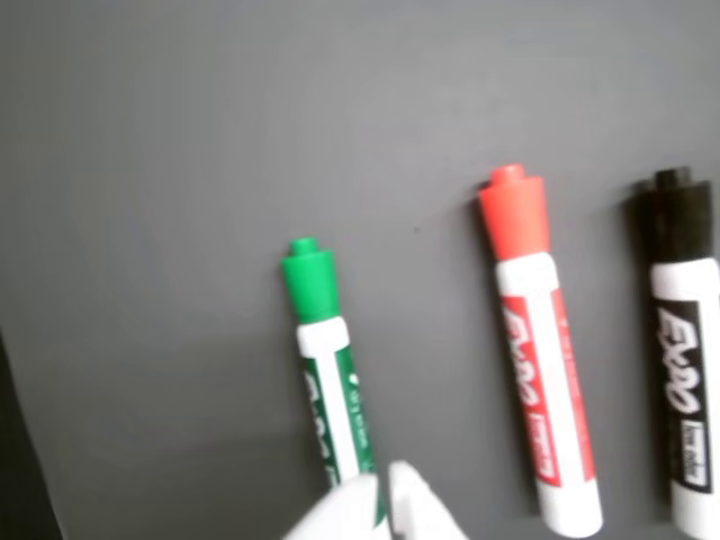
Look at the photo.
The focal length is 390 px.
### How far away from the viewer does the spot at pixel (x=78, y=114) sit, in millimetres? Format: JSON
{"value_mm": 157}

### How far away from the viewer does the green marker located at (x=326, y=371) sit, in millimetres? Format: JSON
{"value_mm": 137}

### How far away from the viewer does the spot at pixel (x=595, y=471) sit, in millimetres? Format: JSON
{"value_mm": 153}

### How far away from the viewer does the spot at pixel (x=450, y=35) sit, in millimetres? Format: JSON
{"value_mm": 138}

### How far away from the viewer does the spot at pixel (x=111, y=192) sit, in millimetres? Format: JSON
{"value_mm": 160}

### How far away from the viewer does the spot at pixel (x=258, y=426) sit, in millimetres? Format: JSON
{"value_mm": 167}

